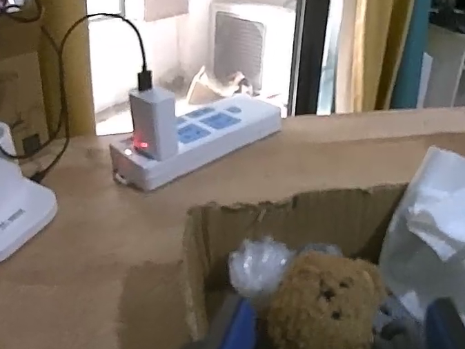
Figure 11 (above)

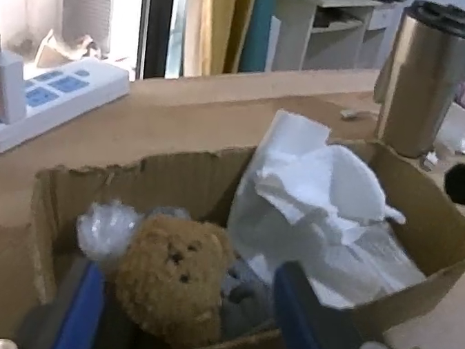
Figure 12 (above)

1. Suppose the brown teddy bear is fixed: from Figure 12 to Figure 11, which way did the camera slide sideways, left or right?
Left.
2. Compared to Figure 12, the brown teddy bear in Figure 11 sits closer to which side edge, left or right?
Right.
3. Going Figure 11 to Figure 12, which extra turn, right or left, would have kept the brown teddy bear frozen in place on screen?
Left.
